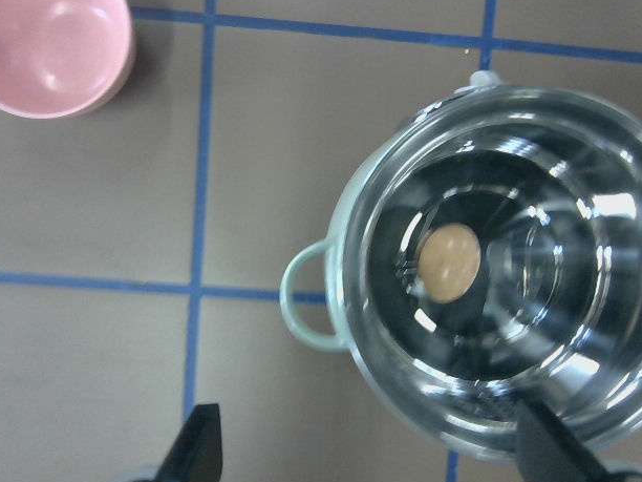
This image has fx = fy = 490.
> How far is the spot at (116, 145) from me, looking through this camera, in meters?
Approximately 0.42 meters.
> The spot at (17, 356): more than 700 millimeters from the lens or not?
No
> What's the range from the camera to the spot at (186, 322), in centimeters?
It's roughly 43 centimeters from the lens.
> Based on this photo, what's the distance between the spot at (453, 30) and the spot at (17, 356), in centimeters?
About 48 centimeters.
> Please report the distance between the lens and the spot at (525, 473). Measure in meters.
About 0.14 meters.
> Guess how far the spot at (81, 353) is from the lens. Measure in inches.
The depth is 17 inches.
